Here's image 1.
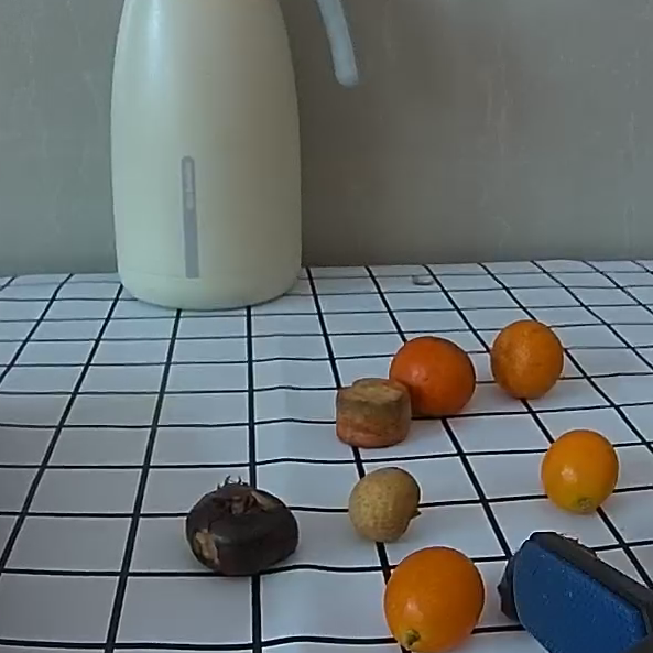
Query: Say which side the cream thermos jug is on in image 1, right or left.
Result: Left.
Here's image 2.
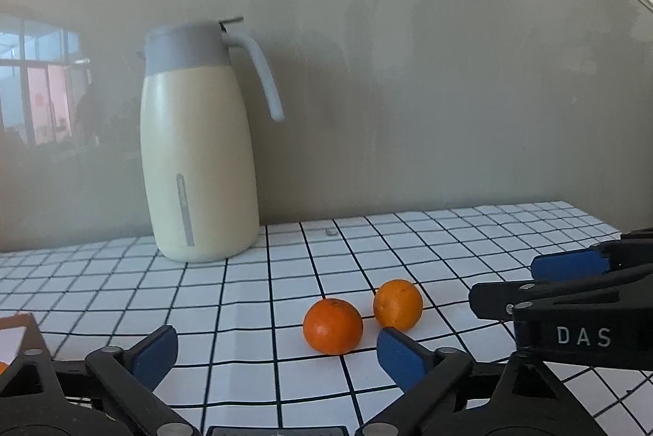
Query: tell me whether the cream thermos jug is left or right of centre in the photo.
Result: Left.
